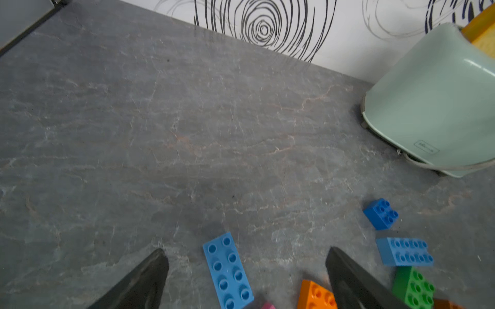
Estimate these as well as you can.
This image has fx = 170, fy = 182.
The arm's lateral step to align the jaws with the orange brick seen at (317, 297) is 3 inches to the right.
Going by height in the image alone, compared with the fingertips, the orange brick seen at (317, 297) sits lower.
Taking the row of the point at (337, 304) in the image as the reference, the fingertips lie above it.
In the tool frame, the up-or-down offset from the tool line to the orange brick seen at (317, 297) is 5 inches down.
